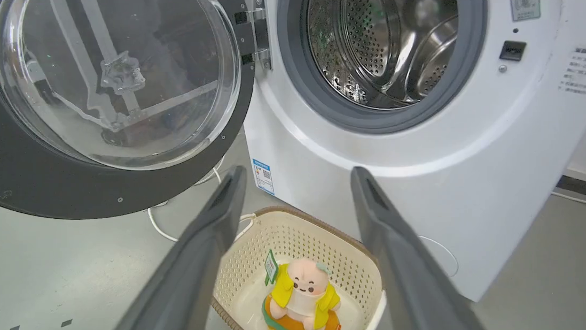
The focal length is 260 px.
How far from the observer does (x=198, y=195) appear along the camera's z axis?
87.2 cm

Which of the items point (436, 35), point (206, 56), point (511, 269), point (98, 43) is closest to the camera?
point (98, 43)

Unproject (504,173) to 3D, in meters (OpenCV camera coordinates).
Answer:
(0.290, 0.011, 0.353)

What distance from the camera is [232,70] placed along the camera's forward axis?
51.0 cm

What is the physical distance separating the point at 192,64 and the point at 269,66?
16.0 centimetres

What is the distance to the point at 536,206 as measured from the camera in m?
0.35

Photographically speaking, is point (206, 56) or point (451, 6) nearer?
point (206, 56)

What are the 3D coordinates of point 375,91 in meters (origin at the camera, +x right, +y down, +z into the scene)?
(0.259, -0.232, 0.814)

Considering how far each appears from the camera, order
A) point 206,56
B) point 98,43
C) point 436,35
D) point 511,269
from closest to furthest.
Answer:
point 98,43
point 206,56
point 511,269
point 436,35

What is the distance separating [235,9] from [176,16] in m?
0.11

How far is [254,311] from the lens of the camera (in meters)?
0.54

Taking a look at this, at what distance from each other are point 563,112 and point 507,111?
0.06 m

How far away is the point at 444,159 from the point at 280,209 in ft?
1.07

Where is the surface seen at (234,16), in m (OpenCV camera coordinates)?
(-0.108, -0.272, 0.469)

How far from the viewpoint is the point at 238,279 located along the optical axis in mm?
562

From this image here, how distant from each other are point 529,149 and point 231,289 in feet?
1.82

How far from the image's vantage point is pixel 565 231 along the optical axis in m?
0.65

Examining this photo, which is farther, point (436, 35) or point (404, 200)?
point (436, 35)

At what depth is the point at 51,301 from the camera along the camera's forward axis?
598 mm

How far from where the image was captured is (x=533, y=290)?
1.773 feet

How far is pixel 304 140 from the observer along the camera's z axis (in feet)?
1.92

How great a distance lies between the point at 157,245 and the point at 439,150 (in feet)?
2.35

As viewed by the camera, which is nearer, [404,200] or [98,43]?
[98,43]
